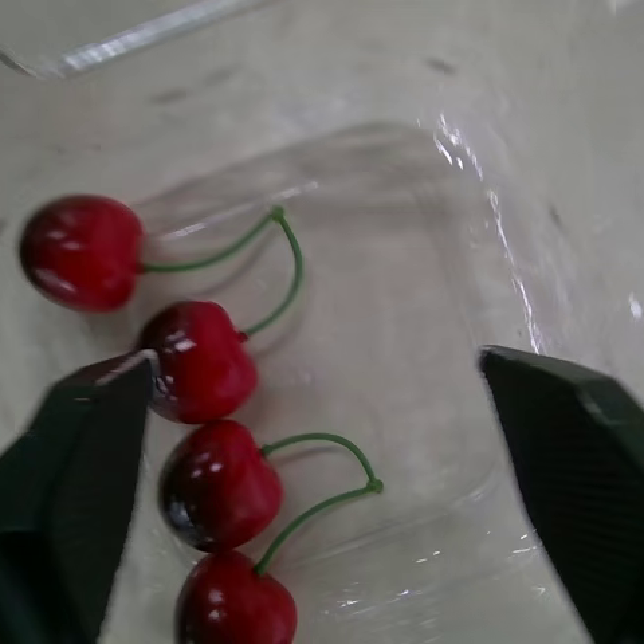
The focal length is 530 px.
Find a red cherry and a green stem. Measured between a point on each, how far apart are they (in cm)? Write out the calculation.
Red cherry: pixel (228, 604), depth ~ 13.5 cm
Green stem: pixel (342, 442), depth ~ 15.4 cm
Difference in the image plane ~ 5.0 cm
Depth difference = 15.4 - 13.5 = 1.9 cm
Straight-line distance = sqrt(difference in the image plane**2 + depth difference**2) = sqrt(5.0**2 + 1.9**2) = 5.3 cm
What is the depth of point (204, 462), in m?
0.133
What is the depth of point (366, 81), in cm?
15.0
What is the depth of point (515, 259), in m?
0.149
